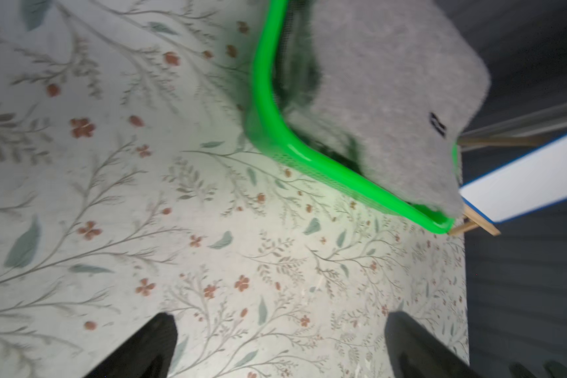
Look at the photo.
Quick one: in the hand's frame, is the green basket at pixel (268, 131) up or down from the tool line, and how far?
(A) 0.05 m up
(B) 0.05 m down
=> (A)
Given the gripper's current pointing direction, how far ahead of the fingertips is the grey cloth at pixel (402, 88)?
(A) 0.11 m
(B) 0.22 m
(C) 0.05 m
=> (B)
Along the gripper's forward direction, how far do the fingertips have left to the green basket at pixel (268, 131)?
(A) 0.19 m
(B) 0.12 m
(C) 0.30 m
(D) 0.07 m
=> (B)
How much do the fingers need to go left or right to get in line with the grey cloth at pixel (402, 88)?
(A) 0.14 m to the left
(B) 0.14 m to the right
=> (B)
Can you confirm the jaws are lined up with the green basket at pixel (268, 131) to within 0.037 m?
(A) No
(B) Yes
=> (A)
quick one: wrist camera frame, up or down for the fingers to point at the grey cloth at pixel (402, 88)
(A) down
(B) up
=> (B)
